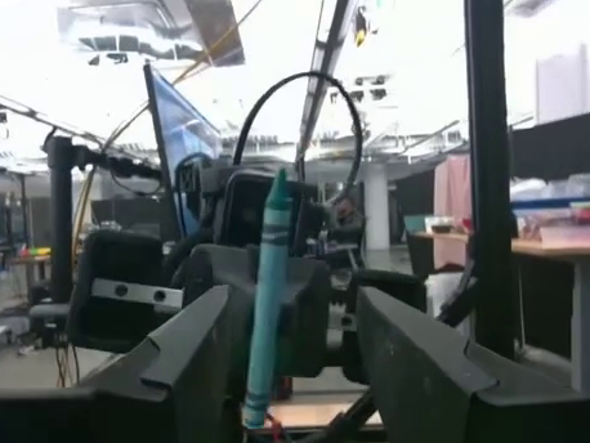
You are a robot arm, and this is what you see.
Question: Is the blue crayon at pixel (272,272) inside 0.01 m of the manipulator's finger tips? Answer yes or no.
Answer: no

